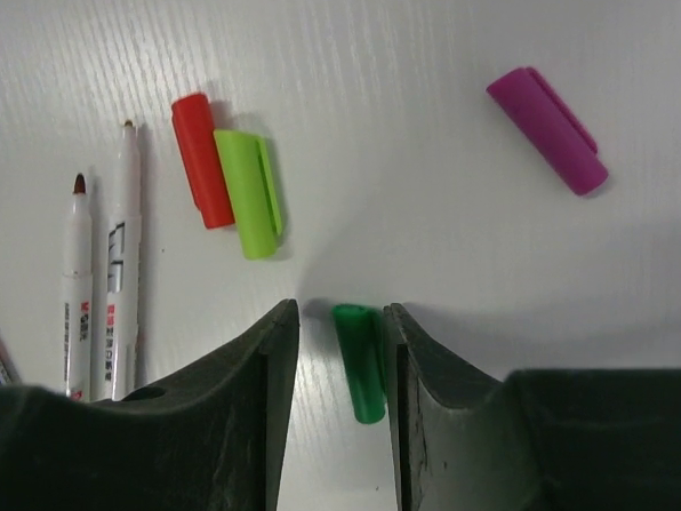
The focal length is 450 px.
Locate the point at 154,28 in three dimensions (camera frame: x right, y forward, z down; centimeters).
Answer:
(-5.9, 14.5, -7.3)

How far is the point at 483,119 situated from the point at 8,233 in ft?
0.568

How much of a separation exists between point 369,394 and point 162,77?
0.409 feet

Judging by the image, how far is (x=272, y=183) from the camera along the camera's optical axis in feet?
0.479

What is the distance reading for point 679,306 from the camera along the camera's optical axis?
0.134 metres

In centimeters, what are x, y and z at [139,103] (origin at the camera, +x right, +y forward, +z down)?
(-6.6, 15.1, -5.0)

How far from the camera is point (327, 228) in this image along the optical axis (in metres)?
0.149

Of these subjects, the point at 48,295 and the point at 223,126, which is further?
the point at 48,295

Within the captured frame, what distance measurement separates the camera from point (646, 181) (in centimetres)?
12.9

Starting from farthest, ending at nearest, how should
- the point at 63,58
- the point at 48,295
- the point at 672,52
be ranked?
1. the point at 48,295
2. the point at 63,58
3. the point at 672,52

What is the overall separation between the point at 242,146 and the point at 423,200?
0.192 feet

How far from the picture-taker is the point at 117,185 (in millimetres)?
153

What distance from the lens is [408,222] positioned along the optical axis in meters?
0.144

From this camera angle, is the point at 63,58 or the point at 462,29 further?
the point at 63,58

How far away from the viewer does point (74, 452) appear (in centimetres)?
4.3

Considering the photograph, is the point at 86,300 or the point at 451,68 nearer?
the point at 451,68

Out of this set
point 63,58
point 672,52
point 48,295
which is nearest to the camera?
point 672,52

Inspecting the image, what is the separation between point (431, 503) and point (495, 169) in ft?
0.322

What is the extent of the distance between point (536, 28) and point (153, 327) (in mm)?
161

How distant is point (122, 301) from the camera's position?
0.523ft

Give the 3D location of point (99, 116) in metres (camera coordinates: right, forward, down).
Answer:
(-0.081, 0.154, -0.047)

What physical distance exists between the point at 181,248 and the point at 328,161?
6.1 centimetres

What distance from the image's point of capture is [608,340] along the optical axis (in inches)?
5.52
